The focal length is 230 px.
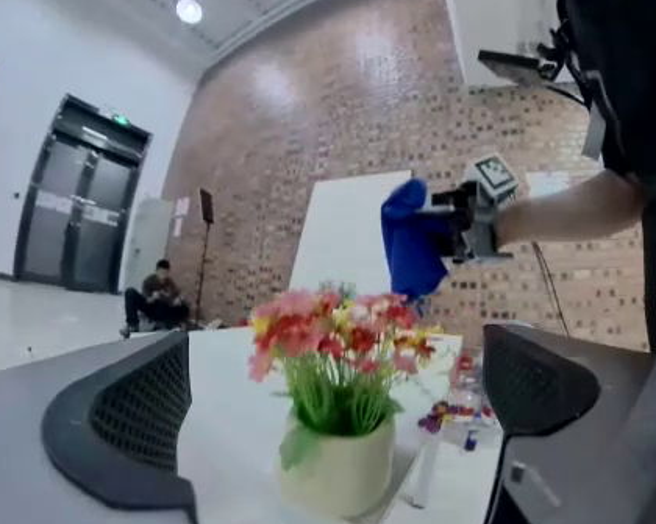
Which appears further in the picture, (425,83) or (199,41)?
(199,41)

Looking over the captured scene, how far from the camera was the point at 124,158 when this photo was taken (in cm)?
344.4

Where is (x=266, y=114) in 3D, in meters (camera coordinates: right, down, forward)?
(-0.824, -1.878, 2.633)

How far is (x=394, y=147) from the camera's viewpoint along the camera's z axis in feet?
5.648

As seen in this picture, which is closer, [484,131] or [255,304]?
[484,131]

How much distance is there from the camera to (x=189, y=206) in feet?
10.966

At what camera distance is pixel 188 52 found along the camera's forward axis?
3.633 m

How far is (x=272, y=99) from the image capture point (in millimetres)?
2614

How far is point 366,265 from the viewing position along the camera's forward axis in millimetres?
1628

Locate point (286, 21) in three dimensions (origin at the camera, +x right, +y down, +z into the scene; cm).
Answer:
(-79.6, -417.3, 282.8)

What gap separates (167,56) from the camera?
11.209 ft

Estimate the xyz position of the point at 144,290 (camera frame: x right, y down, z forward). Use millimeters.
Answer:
(-2173, 418, 2477)

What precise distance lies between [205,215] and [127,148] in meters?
3.067

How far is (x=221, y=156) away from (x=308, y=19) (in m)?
2.636

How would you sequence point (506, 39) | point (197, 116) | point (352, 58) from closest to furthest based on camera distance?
point (506, 39) → point (352, 58) → point (197, 116)

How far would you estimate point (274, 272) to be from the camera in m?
2.262

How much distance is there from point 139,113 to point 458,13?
5.421m

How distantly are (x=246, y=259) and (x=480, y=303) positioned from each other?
2.173 meters

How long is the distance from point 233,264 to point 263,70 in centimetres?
295.5

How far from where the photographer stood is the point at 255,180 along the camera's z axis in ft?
8.398

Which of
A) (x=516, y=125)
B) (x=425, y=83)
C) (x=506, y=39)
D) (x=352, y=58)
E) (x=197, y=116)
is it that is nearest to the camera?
(x=506, y=39)

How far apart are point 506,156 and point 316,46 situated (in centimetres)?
279.1
